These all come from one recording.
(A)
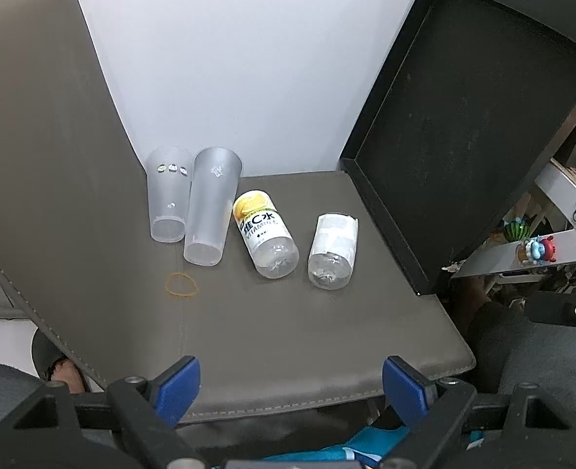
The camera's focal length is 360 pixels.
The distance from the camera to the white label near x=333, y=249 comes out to 469 millimetres.
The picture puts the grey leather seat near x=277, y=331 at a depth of 436 millimetres.
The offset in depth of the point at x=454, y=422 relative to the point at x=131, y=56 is -418 millimetres.
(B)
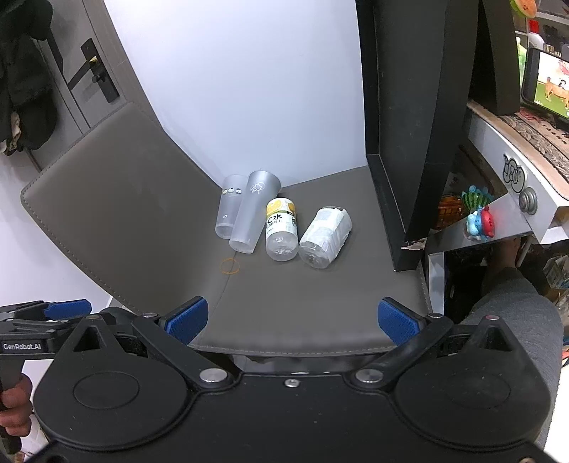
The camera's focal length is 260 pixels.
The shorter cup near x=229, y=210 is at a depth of 593 millimetres.
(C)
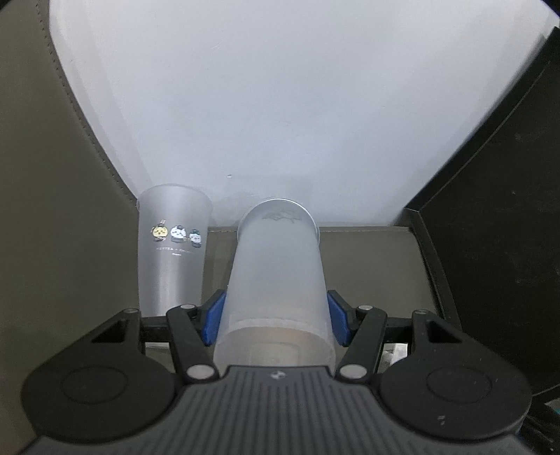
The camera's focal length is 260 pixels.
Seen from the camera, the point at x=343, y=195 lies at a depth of 357 millimetres.
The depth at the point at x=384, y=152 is 298 millimetres.
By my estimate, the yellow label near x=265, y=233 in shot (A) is 484 millimetres from the camera.
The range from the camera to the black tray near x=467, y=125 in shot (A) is 465 millimetres.
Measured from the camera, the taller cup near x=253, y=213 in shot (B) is 563 millimetres away.
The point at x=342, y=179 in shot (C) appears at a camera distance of 332 millimetres.
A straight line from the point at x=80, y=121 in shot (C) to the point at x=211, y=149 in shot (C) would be 150 millimetres long.
